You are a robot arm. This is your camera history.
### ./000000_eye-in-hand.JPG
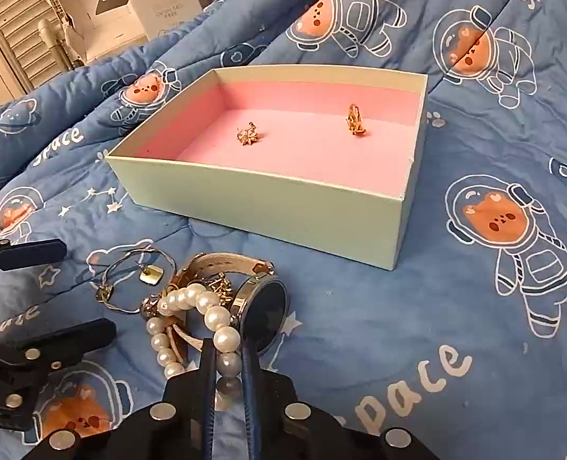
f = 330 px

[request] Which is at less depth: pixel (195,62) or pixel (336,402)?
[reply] pixel (336,402)
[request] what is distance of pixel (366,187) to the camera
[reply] approx. 20.8 cm
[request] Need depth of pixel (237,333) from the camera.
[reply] approx. 11.4 cm
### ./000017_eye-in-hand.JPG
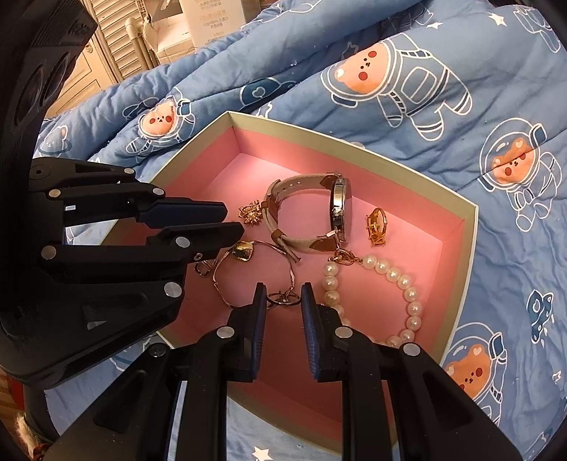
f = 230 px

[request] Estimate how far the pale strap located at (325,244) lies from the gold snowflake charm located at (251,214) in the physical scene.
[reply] approx. 6.1 cm
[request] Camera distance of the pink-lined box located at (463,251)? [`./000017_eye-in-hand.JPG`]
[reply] approx. 9.8 cm
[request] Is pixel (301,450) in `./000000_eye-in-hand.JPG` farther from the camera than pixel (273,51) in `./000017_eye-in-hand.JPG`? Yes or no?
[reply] no
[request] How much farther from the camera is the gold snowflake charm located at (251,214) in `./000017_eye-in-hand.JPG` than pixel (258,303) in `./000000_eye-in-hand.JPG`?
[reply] 3.0 cm
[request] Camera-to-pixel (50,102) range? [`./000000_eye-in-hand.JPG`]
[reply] approx. 28.1 cm
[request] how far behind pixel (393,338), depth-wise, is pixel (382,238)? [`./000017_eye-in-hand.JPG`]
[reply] approx. 2.7 cm
